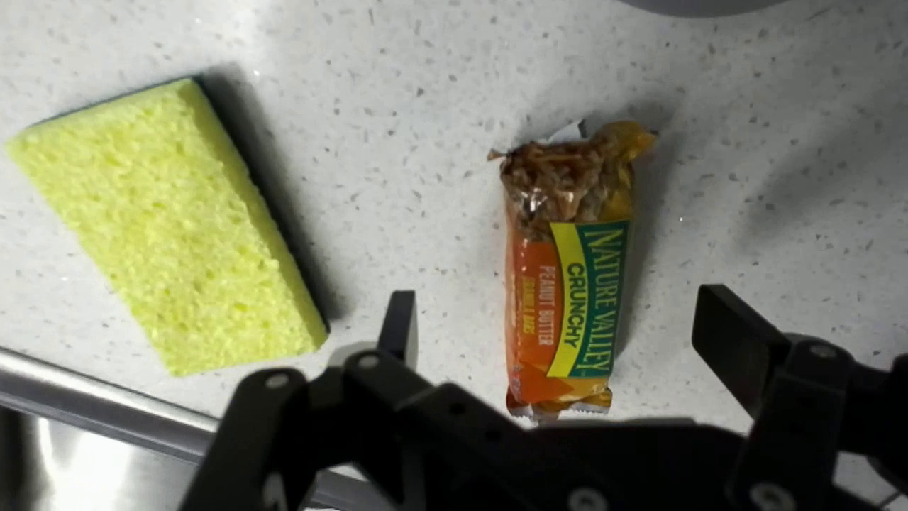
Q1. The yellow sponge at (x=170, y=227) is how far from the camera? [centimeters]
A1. 18.3 centimeters or so.

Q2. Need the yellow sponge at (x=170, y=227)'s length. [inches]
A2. Roughly 4.2 inches at its longest.

